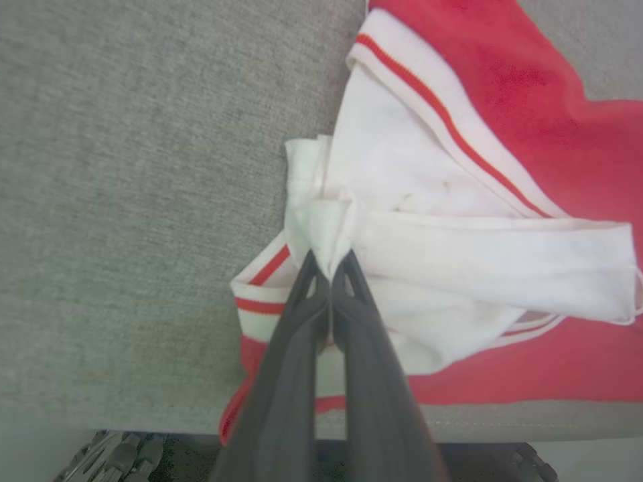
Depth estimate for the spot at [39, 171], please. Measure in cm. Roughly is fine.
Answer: 9 cm
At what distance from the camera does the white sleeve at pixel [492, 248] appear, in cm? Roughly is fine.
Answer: 11 cm
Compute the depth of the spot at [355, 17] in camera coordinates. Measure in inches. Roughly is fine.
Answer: 5 in
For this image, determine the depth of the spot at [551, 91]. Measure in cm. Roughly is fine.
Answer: 13 cm
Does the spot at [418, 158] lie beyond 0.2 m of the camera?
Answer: no
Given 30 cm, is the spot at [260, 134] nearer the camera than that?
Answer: yes
